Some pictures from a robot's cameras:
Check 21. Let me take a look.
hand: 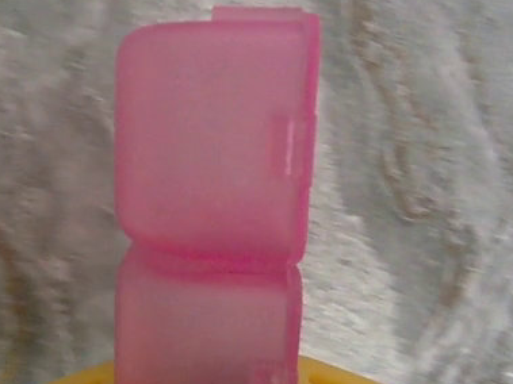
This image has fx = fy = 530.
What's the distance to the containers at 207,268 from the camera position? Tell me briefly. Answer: About 6.5 cm.
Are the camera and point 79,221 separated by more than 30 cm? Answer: No.
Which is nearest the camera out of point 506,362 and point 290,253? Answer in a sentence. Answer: The nearer one is point 290,253.
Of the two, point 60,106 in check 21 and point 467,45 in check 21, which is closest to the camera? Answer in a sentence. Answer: The closer one is point 60,106 in check 21.
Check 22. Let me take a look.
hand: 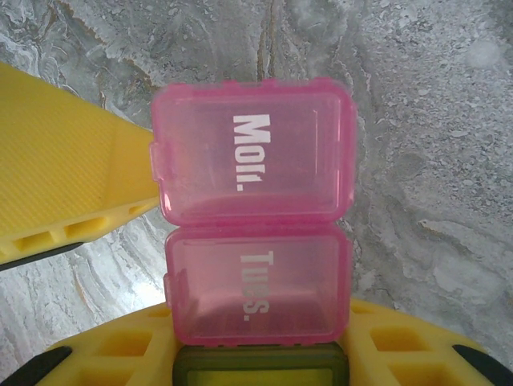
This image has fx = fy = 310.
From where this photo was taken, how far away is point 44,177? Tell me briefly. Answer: About 7.3 cm from the camera.
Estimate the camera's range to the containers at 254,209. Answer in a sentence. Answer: It's 6.3 cm away.
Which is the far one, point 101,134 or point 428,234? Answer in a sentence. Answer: That would be point 428,234.
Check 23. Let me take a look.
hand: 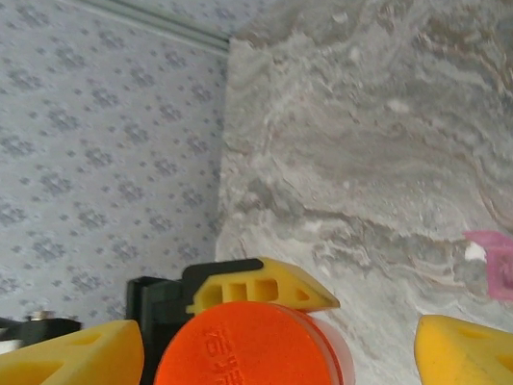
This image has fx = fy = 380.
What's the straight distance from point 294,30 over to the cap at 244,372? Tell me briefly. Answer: Around 59.6 cm, point to point.
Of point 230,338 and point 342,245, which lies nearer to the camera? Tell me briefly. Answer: Point 230,338.
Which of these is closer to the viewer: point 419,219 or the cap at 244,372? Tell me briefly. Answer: The cap at 244,372, I think.
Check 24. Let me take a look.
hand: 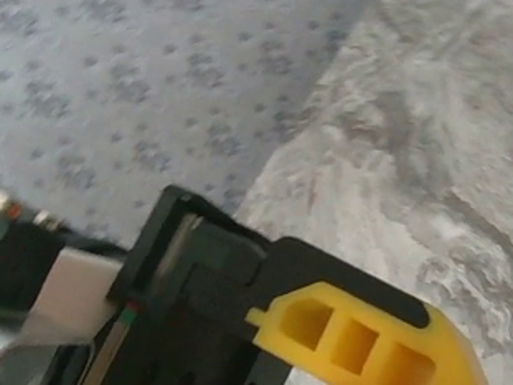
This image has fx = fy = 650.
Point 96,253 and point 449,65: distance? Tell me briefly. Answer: About 47.3 cm, straight-line.
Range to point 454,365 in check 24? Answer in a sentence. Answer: I'd say 13.3 cm.
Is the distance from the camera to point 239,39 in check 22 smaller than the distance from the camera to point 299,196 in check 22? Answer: No.
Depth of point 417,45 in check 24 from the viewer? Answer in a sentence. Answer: The camera is 62.3 cm from point 417,45 in check 24.
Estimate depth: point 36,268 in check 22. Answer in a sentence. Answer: Its depth is about 18.2 cm.
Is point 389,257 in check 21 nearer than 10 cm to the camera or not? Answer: No.
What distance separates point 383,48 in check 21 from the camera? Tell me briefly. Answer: 15.7 cm, roughly.
